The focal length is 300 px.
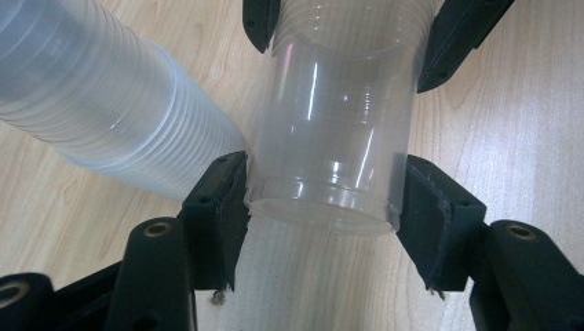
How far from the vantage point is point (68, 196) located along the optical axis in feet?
0.819

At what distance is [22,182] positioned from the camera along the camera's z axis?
266mm

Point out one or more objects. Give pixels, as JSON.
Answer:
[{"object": "clear plastic cup", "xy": [338, 131]}]

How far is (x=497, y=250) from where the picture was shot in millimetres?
63

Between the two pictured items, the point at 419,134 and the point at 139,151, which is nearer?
the point at 139,151

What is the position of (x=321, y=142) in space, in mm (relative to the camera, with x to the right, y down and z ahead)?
(8, -6, 79)

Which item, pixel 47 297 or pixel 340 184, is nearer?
pixel 47 297

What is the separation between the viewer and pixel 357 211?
7.7 cm

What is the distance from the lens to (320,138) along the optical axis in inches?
3.11

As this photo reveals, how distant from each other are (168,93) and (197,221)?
0.281ft

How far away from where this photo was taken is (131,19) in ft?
0.969

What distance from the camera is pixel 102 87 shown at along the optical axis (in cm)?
11.0

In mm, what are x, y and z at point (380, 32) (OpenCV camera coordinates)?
(24, -36, 81)

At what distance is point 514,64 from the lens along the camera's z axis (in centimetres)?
19.1

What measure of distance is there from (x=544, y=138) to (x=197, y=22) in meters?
0.279

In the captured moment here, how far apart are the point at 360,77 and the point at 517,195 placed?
14.8 centimetres

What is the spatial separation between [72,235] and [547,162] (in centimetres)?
33.5
